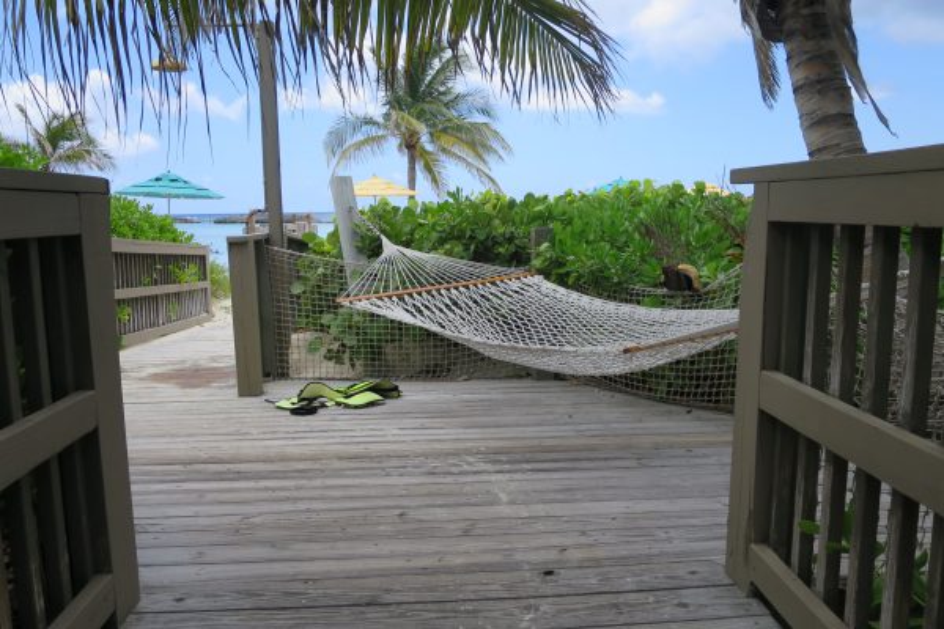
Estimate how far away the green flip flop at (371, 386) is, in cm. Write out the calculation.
Edge pixels: (339, 390), (401, 390)
Actual span: about 27.2 cm
Span in pixels = 401 - 339 = 62 px
Focal length: about 760 px
Distance from the camera = focal length * actual span / span in pixels = 760 * 27.2 / 62 = 333.4 cm
